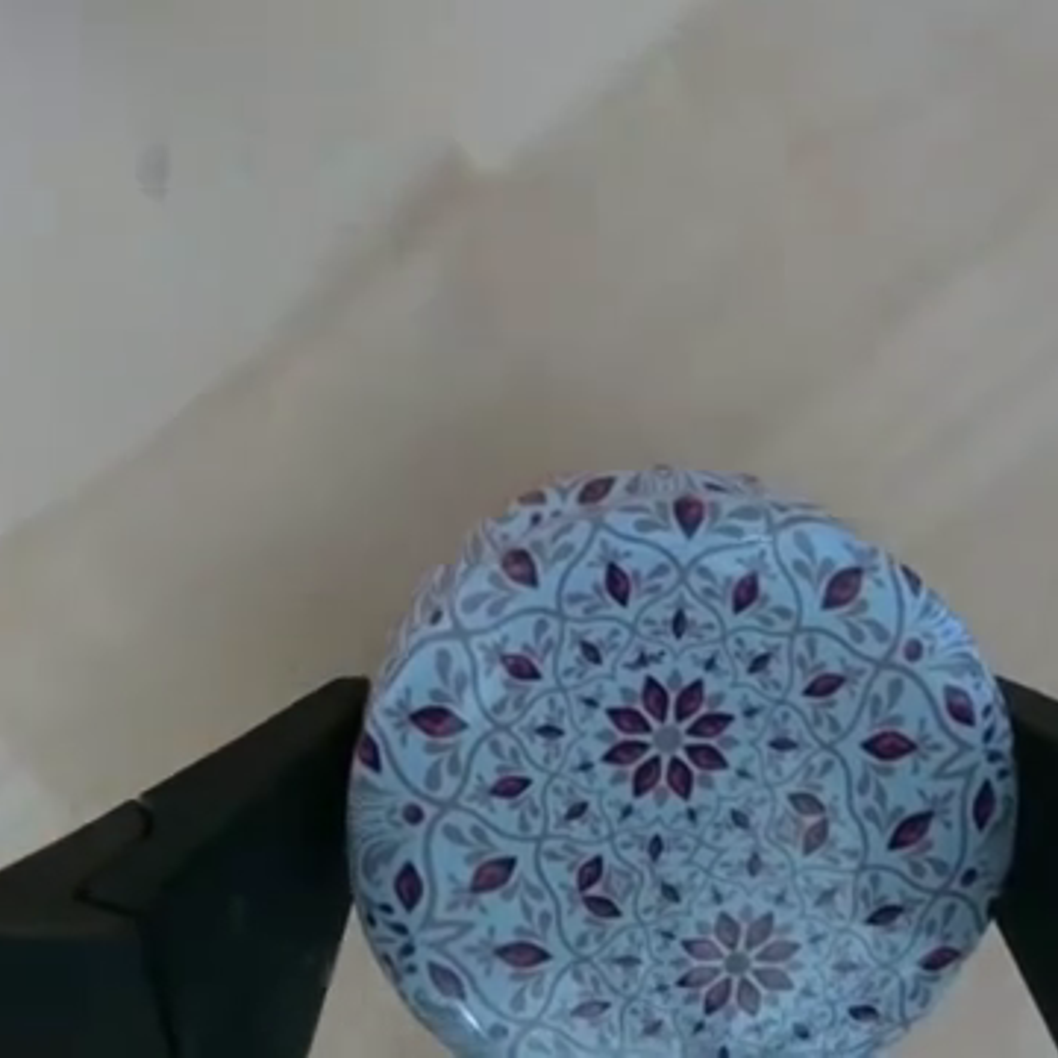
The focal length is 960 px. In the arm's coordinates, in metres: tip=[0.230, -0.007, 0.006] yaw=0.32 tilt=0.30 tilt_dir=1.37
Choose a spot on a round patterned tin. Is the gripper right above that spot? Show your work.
Round patterned tin: at (683, 792)
Going straight down, the gripper lands at: (645, 704)
Offset right in the image ≈ -0.003 m
Offset up in the image ≈ -0.001 m
Image right, in the arm's axes = (cos(yaw), sin(yaw)) = (cos(0.32), sin(0.32)) = (0.949, 0.315)
Image up, in the arm's axes = (-sin(yaw), cos(yaw)) = (-0.315, 0.949)
Move = offset right × image right + offset up × image up = -0.003 × (0.949, 0.315) + (-0.001) × (-0.315, 0.949) = (-0.003, -0.002) m
New position = tip + move = (0.230, -0.007) + (-0.003, -0.002) = (0.227, -0.009) m
Distance to move = √((-0.003)² + (-0.002)²) = 0.004 m
Lined up (within 0.02 m)? 0.004 < 0.02, so yes
